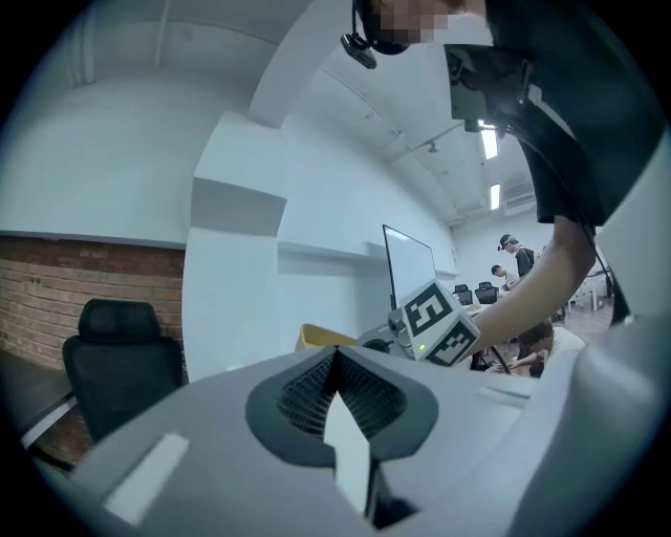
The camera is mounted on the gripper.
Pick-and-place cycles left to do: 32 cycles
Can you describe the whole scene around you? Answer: I'm in a bright room with white walls, a section of brick wall and an empty black office chair on the left. A person in dark clothing leans in from the right, with an arm reaching toward a grey surface near a white device with black-and-white markers. A large screen stands behind it, and several other people are visible in the background.
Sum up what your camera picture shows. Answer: A wide-angle view shows dark gripper fingers over a grey surface, with a person reaching in from the right in a white-walled room where other people are in the background.
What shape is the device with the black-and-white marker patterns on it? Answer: It is roughly cube-shaped, with flat square faces.
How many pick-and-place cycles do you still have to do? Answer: 32 cycles
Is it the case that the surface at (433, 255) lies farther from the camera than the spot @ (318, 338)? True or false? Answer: True.
